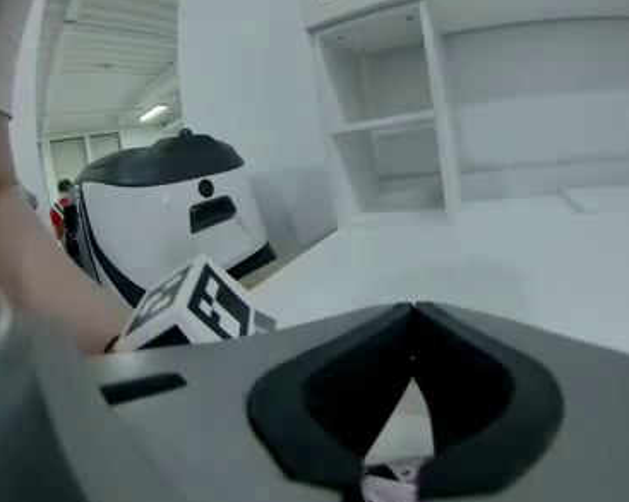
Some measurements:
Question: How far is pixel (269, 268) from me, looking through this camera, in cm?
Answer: About 70.8 cm

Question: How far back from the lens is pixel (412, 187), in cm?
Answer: About 72.6 cm

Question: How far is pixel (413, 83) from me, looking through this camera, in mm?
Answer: About 577 mm

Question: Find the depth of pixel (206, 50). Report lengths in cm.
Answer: About 102.1 cm

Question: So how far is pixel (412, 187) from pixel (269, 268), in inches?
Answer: About 18.3 in

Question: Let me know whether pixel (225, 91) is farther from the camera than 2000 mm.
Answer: No

